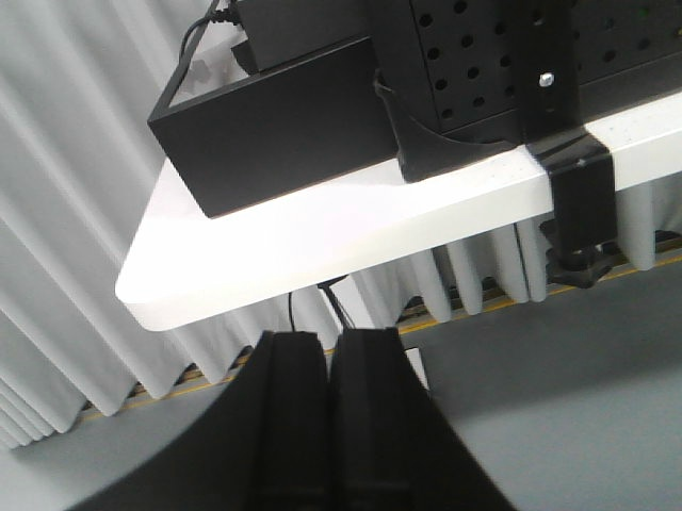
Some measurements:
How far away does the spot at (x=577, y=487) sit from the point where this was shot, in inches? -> Roughly 36.7 inches.
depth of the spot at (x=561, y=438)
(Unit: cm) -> Roughly 101.0 centimetres.
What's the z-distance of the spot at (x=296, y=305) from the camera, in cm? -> Roughly 130.0 centimetres.
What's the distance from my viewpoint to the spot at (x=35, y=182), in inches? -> Roughly 44.3 inches.
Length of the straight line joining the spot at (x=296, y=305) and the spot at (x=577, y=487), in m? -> Roughly 0.690 metres.
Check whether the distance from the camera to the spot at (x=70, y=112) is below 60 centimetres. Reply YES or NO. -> NO.
